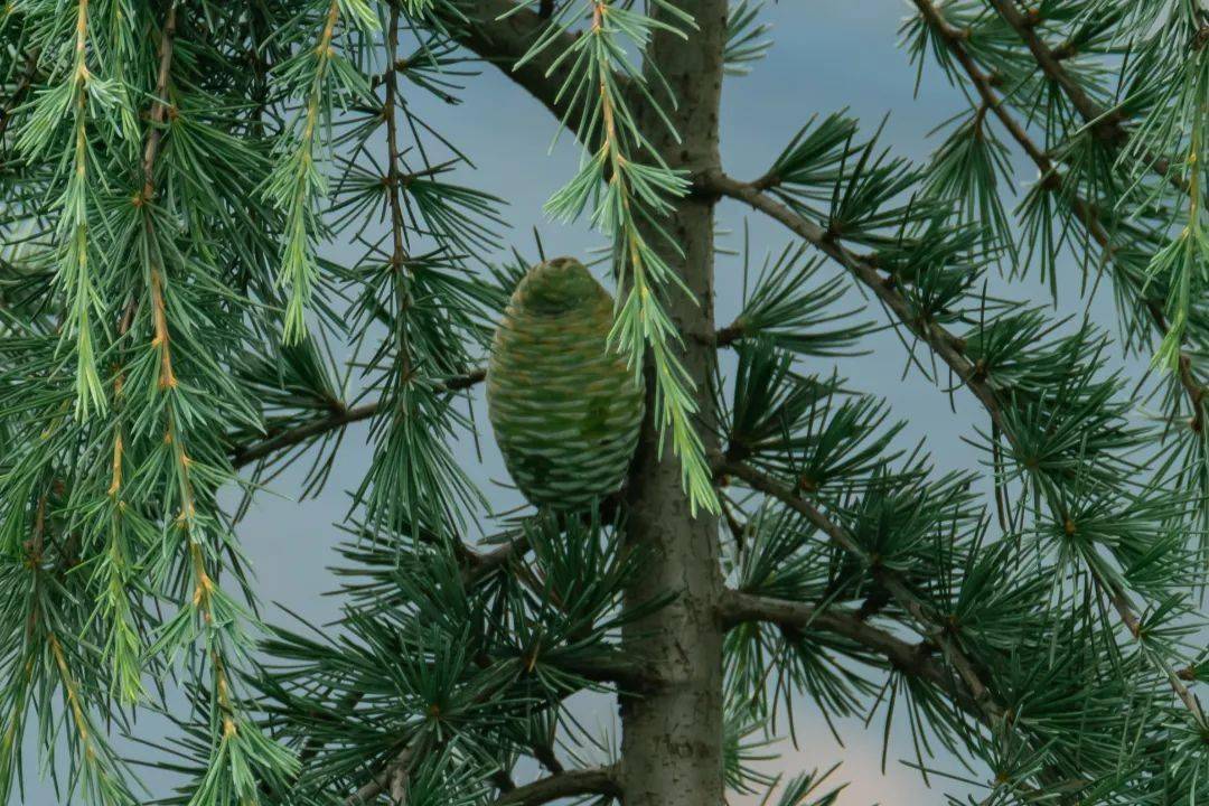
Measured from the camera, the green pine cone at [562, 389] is 0.874 m away.
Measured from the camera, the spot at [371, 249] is 0.894 m away.
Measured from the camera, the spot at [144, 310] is 0.782 m away.
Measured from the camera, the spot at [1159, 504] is 0.861 m away.
